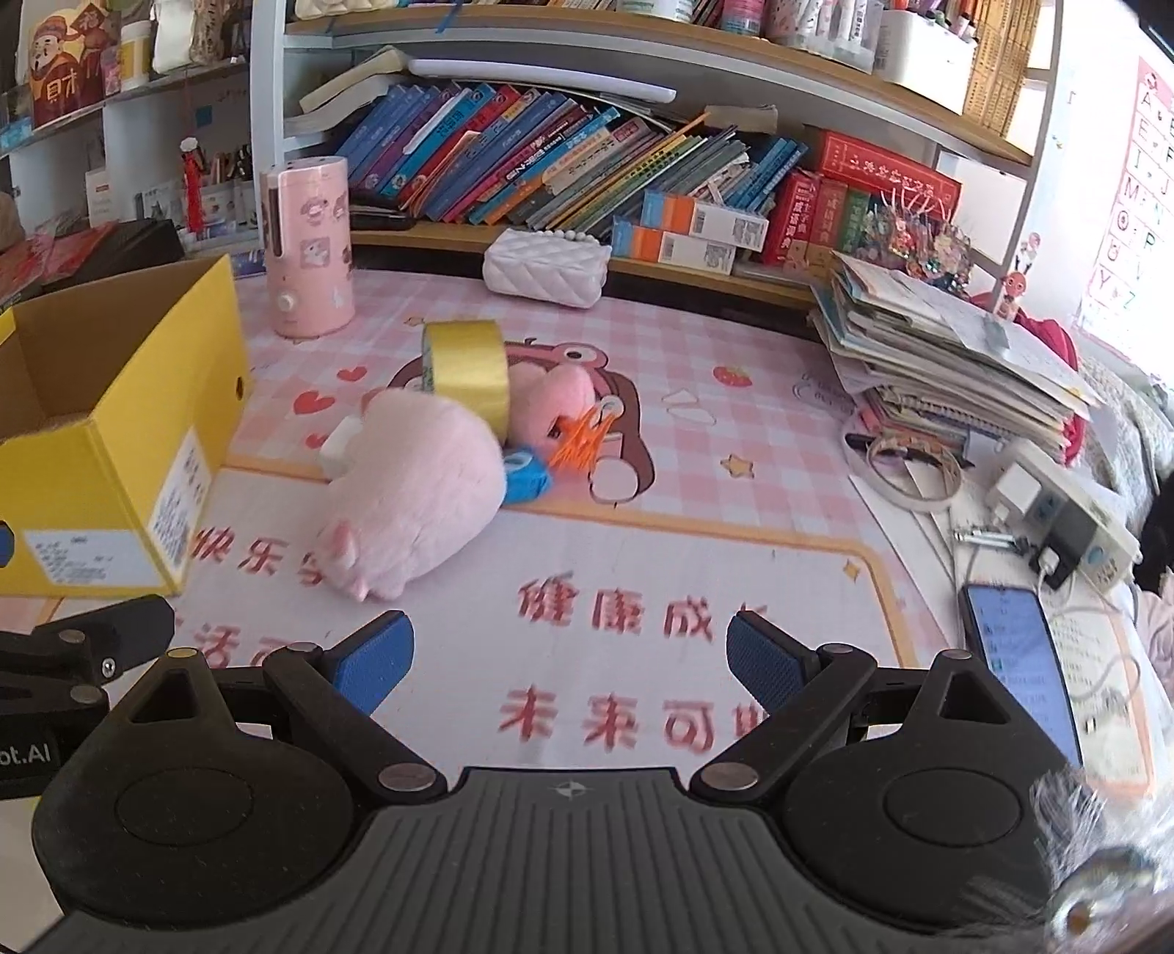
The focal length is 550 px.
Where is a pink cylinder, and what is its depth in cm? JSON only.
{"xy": [309, 249], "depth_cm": 40.5}
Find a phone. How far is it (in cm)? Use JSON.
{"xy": [1023, 667], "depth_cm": 23.7}
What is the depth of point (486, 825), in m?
0.046
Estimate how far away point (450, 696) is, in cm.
22.9
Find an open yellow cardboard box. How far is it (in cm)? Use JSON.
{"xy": [108, 442], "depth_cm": 17.6}
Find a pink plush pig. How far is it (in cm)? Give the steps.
Location: (417, 488)
Edges: (362, 601), (458, 403)
Size in the image = √((458 − 362)² + (601 − 403)²) = 220 px
Physical size ≈ 10.4 cm
Depth = focal length × physical size ÷ size in the image = 550 × 10.4 ÷ 220 = 26.0 cm
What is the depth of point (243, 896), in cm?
3.2
